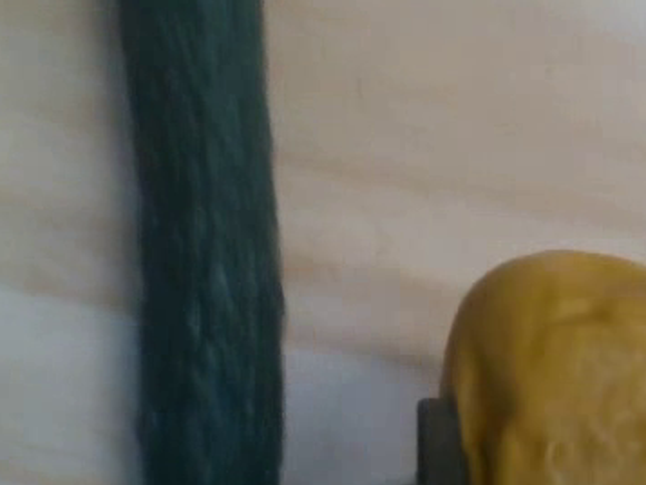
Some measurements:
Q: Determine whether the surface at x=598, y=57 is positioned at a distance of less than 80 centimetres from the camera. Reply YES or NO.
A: YES
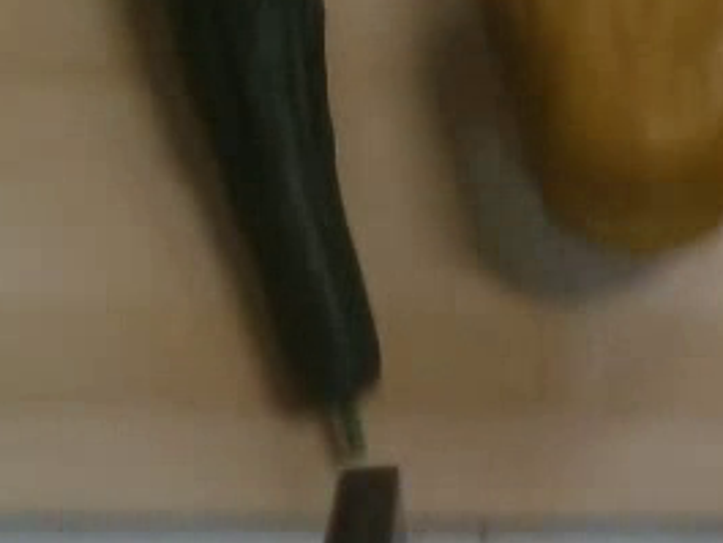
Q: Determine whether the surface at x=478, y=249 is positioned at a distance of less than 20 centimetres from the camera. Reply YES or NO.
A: NO
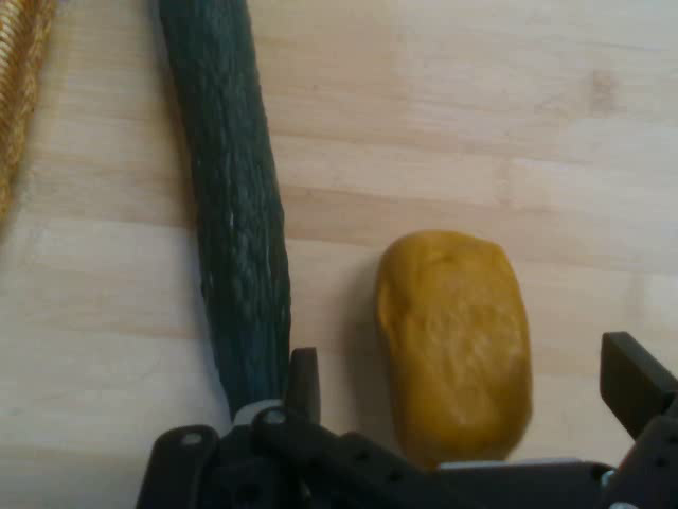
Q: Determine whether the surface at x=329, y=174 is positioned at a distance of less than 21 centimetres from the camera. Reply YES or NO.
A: NO
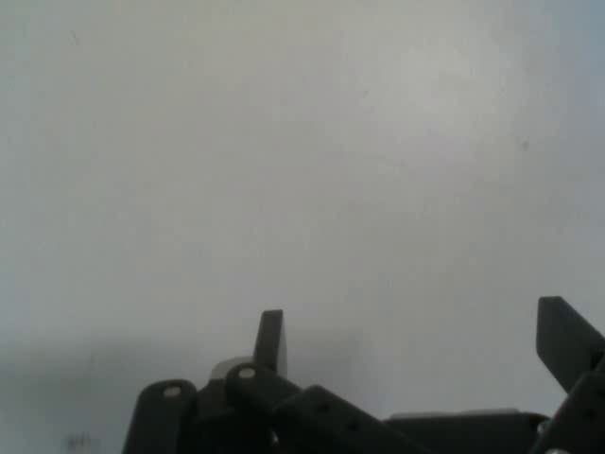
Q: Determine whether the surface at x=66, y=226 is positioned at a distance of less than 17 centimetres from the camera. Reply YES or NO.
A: NO
